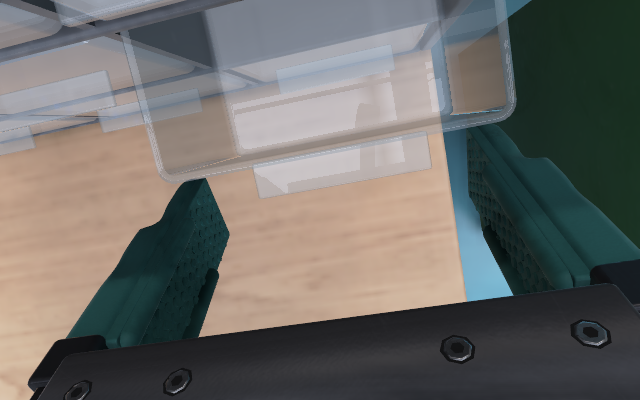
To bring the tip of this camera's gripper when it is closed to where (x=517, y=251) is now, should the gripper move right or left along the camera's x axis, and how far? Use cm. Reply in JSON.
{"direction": "right", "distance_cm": 4.6}

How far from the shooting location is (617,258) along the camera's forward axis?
77 millimetres

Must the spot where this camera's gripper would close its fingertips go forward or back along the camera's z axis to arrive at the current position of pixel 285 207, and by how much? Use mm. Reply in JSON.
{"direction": "forward", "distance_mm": 185}

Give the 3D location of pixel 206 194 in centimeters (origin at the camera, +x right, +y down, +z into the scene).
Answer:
(-4.2, -0.2, 15.1)

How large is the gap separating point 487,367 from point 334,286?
0.973 ft

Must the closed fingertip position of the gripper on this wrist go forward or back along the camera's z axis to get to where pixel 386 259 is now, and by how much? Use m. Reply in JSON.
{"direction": "forward", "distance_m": 0.184}

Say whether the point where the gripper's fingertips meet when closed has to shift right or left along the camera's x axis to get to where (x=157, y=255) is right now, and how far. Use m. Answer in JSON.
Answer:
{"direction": "left", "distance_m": 0.052}

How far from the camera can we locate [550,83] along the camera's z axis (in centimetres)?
47.3

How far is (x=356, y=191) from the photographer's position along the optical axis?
0.329 metres

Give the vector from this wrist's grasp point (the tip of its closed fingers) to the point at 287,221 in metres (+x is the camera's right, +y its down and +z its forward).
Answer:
(-0.034, 0.024, 0.187)

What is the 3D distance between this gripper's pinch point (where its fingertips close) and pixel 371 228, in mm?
186

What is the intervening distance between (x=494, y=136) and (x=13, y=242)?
42.2cm

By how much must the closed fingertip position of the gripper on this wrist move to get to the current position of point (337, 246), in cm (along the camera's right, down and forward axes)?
(0.8, 4.5, 18.6)

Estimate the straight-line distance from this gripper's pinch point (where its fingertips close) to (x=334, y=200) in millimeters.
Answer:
179

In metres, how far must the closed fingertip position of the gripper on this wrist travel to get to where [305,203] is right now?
0.184

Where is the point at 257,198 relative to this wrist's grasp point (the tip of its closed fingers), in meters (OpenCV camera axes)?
(-0.059, 0.004, 0.186)

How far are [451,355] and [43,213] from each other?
0.408 m

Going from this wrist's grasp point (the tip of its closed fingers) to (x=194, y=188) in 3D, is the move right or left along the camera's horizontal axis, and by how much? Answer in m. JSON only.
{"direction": "left", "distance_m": 0.052}

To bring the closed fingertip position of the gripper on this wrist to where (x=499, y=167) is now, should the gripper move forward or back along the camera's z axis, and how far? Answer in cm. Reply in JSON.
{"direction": "back", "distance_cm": 4.0}

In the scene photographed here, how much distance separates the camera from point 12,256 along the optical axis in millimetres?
377
